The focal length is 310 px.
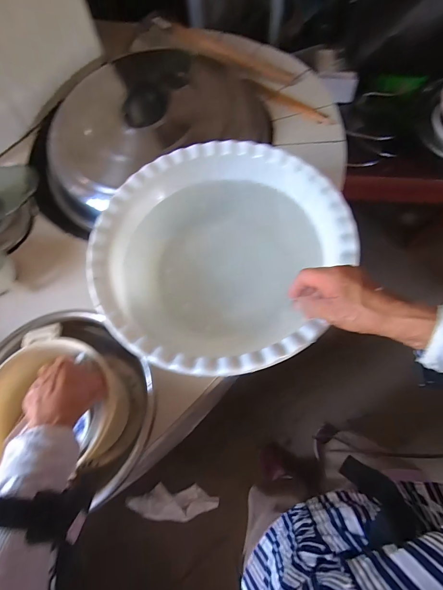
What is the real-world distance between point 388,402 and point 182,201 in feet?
3.338

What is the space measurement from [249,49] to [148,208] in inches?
22.47

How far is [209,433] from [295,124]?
1.143m

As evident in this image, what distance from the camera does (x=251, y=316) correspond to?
51.7 cm

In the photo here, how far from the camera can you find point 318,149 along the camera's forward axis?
66.0cm

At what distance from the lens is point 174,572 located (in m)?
1.118

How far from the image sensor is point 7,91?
673 millimetres

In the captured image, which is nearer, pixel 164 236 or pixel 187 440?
pixel 164 236

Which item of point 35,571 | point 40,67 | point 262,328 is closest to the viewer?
point 35,571

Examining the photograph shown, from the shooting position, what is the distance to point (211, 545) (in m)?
1.150

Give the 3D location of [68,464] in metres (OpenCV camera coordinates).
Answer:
(-0.148, 0.165, 0.296)

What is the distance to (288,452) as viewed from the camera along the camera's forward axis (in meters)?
1.114

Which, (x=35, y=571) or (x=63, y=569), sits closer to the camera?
(x=35, y=571)

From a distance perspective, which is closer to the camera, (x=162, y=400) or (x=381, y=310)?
(x=381, y=310)

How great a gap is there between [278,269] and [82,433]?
0.376m

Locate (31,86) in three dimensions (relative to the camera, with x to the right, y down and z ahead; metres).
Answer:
(-0.435, -0.480, 0.702)

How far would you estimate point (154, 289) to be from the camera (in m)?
0.501

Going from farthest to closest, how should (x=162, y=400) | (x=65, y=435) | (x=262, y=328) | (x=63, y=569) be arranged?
1. (x=63, y=569)
2. (x=262, y=328)
3. (x=162, y=400)
4. (x=65, y=435)

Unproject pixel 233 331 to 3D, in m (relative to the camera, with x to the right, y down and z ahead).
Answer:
(0.020, 0.061, 0.509)

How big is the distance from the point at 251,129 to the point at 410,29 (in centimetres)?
62.2

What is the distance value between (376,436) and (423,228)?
0.947 metres

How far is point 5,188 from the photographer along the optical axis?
0.677m

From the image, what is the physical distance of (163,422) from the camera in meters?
0.454
